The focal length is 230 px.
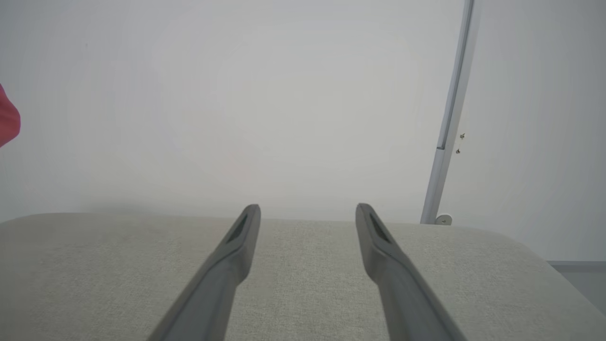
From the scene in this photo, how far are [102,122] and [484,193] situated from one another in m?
0.989

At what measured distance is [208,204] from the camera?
630 mm

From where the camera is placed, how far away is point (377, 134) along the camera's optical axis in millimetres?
534

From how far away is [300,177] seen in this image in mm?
584

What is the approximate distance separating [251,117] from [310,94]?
0.143 meters

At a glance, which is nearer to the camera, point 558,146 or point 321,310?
point 321,310

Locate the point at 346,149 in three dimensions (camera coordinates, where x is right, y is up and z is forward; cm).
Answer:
(10.7, 4.7, 55.1)

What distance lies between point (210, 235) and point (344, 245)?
224 mm

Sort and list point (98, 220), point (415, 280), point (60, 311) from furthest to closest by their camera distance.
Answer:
point (98, 220)
point (60, 311)
point (415, 280)

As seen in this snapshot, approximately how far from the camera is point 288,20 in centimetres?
46.1

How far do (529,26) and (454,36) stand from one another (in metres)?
0.178

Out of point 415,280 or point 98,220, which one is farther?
point 98,220

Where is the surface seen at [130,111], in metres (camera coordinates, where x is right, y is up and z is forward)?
(-0.403, 0.138, 0.547)

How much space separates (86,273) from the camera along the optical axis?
319 millimetres

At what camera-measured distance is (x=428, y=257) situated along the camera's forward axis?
0.347 meters

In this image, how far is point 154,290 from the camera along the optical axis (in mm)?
288

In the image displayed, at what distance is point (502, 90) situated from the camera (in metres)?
0.519
